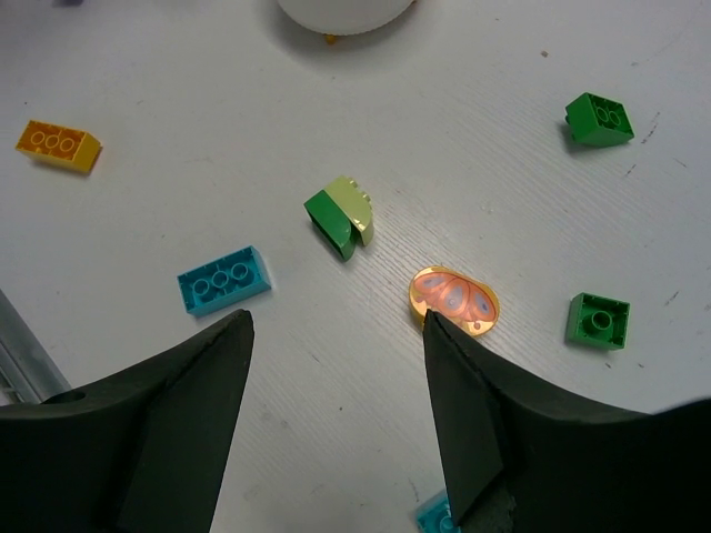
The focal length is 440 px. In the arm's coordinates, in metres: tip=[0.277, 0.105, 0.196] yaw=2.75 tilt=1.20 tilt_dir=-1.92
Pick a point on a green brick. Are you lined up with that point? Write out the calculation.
Green brick: at (598, 319)
Where the gripper would land if lowered straight down: (372, 371)
Gap right in the image ≈ 0.158 m
Gap up in the image ≈ 0.033 m
Image right, in the arm's axes = (cos(yaw), sin(yaw)) = (cos(2.75), sin(2.75)) = (-0.924, 0.382)
Image up, in the arm's axes = (-sin(yaw), cos(yaw)) = (-0.382, -0.924)
Move = gap right × image right + gap up × image up = 0.158 × (-0.924, 0.382) + 0.033 × (-0.382, -0.924) = (-0.159, 0.030) m
New position = tip + move = (0.277, 0.105) + (-0.159, 0.030) = (0.118, 0.135) m
Length of the move = √((-0.159)² + 0.030²) = 0.162 m
Lined up (within 0.02 m)? 0.162 ≥ 0.02, so no
